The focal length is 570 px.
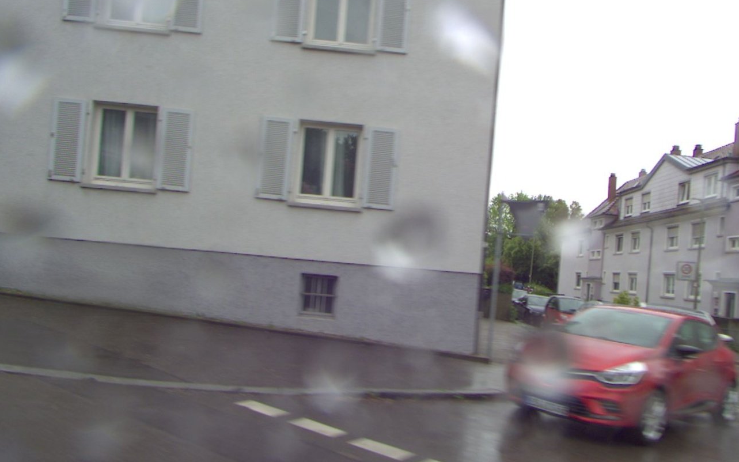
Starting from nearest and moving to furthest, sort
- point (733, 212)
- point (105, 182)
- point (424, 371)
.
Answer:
point (424, 371) < point (105, 182) < point (733, 212)

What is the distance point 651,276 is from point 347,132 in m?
30.5

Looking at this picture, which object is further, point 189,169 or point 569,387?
point 189,169

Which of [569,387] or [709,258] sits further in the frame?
[709,258]

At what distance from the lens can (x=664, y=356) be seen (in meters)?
6.24

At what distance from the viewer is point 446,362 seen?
9.69 m

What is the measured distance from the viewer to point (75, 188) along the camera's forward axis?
10621mm

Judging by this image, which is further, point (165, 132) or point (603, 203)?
point (603, 203)

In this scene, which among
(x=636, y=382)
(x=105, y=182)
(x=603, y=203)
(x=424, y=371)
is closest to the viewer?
(x=636, y=382)

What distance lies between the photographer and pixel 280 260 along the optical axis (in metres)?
10.4

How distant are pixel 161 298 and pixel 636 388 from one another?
8209mm

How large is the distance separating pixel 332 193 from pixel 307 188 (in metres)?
0.47

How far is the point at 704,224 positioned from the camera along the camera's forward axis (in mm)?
29490

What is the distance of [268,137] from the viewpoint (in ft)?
34.5

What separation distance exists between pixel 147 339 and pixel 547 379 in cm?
546

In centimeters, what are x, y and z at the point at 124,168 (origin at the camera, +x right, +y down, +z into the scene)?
(-444, -108, 1079)

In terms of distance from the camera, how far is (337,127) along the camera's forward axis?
10707mm

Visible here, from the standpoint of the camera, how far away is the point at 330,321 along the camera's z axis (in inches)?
406

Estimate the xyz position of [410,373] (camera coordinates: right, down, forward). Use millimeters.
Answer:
(744, 2488, 10145)

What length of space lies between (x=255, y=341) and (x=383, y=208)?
3224 millimetres

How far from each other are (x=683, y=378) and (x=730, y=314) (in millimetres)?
23665

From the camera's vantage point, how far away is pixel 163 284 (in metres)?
10.5

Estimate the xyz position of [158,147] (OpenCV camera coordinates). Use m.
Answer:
(-3.74, -1.42, 10.56)
